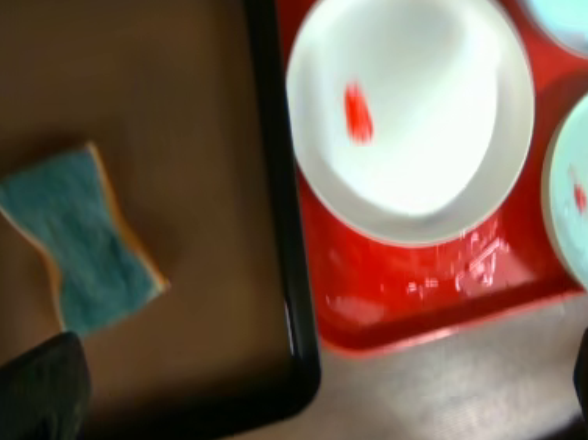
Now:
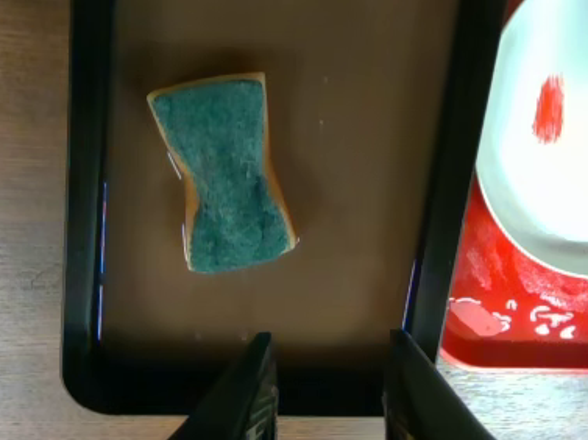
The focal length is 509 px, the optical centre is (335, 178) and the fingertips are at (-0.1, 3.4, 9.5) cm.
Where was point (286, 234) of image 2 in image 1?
[150, 279]
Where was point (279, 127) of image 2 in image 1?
[121, 184]
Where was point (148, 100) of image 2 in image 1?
out of view
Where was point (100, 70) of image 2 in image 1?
out of view
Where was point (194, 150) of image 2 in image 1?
[40, 225]
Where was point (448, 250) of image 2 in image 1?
[300, 258]
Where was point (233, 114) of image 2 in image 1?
[70, 185]
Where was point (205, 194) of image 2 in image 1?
[61, 261]
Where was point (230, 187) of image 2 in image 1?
[84, 249]
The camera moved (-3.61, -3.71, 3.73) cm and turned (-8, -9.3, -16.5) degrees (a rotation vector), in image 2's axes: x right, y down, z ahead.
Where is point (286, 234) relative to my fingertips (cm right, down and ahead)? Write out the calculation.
Match in image 1: (150, 279)
Lens distortion: small
Corrected for the turn = (150, 279) rotated by (8, 9.3, 16.5) degrees = (230, 163)
Shift in y = 163 - 234 = -71 px
Pixels from centre = 163 - 178 = -15 px
Depth = (focal length * move down - pixels from centre * move ahead) / shift = (509 * (-3.71) - (-15) * 3.73) / (-71) = (-1888.39 - (-55.95)) / (-71) = -1832.44 / (-71) = 25.8 cm
Right of the camera = (x - centre x) * depth / focal length = (286 - 335) * 25.8 / 509 = -2.5 cm
Down from the camera = (y - centre y) * depth / focal length = (234 - 178) * 25.8 / 509 = 2.8 cm
From the fingertips = (right, down, depth) - fingertips = (-2.5, 2.8, 25.8) - (-0.1, 3.4, 9.5) = (-2.4, -0.6, 16.3) cm
Would closing now pinch that exact spot? no
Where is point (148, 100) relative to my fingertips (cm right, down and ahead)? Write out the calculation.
Match in image 1: out of view, so can't triangulate
Estimated depth: about 23.4 cm
Right of the camera = (x - centre x) * depth / focal length = (148 - 335) * 23.4 / 509 = -8.6 cm
Down from the camera = (y - centre y) * depth / focal length = (100 - 178) * 23.4 / 509 = -3.6 cm
From the fingertips = (right, down, depth) - fingertips = (-8.6, -3.6, 23.4) - (-0.1, 3.4, 9.5) = (-8.5, -7.0, 13.9) cm
Would closing now pinch that exact spot? no
